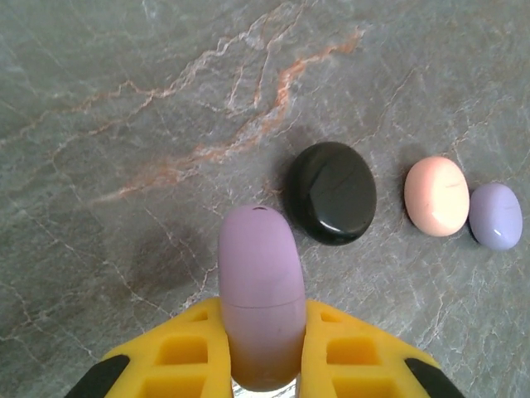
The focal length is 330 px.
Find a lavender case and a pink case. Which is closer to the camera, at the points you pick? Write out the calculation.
Lavender case: at (258, 282), depth ≈ 6.9 cm
Pink case: at (436, 196), depth ≈ 18.8 cm
Depths: 6.9 < 18.8
Answer: lavender case
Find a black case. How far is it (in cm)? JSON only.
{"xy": [331, 203], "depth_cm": 14.4}
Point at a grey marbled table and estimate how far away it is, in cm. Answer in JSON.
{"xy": [108, 108], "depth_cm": 11.8}
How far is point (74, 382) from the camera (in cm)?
10.3
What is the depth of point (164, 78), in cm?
13.1
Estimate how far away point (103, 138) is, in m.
0.116
